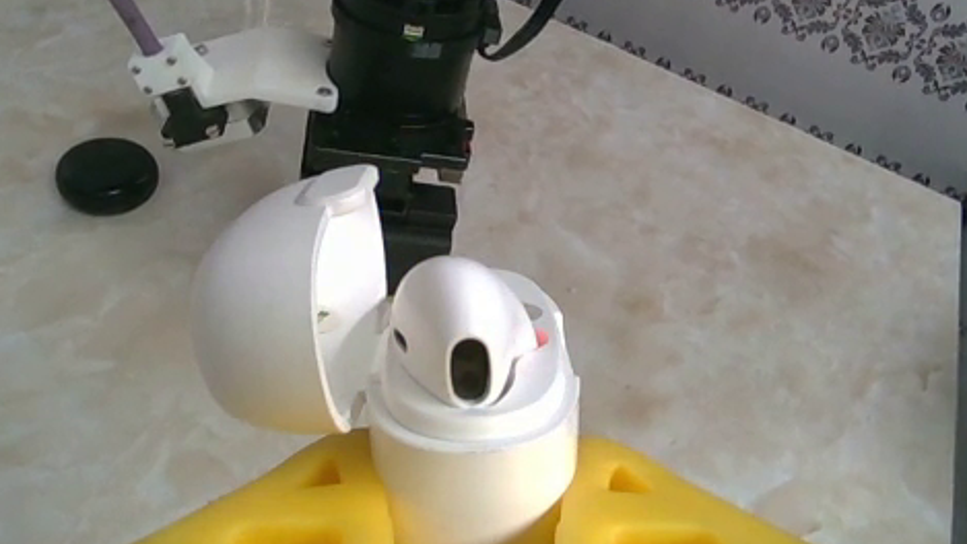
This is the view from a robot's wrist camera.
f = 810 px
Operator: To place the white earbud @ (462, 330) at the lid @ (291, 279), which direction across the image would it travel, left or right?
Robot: left
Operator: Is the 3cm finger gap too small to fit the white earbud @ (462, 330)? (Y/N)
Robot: N
